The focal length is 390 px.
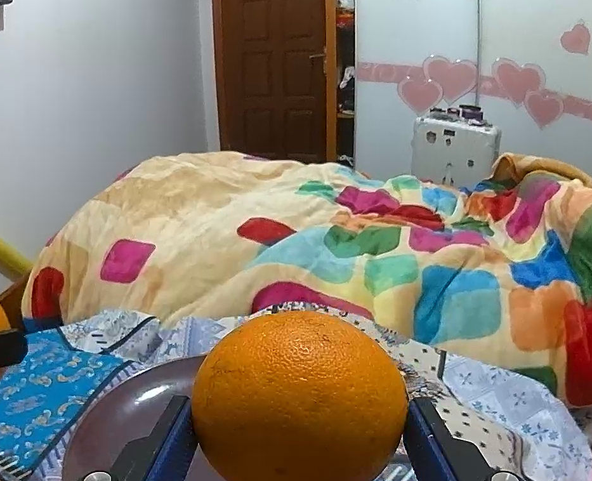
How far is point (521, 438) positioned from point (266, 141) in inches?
100.74

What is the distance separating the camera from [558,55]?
147.2cm

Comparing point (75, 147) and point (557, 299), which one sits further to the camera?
point (75, 147)

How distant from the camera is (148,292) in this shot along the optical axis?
0.53 meters

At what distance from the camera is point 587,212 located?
50.7cm

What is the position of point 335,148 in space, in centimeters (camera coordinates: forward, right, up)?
(200.9, 20.5, 48.5)

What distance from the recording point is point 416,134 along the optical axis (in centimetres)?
157.9

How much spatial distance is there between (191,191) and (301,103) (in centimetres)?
194.6

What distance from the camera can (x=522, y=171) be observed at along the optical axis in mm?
862

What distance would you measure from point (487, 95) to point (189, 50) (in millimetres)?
1850

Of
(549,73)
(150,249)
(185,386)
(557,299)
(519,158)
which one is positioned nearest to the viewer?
(185,386)

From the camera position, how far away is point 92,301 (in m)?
0.57

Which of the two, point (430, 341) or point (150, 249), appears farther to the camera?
point (150, 249)

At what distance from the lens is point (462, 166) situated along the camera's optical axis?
1500 mm

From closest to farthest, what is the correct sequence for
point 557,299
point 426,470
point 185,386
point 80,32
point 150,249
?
point 426,470, point 185,386, point 557,299, point 150,249, point 80,32

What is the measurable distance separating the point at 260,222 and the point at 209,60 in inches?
91.68

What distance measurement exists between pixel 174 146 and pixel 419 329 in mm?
2219

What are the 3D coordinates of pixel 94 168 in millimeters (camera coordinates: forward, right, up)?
(1657, -933, 370)

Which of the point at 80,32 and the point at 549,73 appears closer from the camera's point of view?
the point at 80,32

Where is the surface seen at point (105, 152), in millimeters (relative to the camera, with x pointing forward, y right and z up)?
(1729, -916, 459)

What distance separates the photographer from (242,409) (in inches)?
3.36

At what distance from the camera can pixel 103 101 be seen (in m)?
1.66

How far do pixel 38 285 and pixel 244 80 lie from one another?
7.434 ft
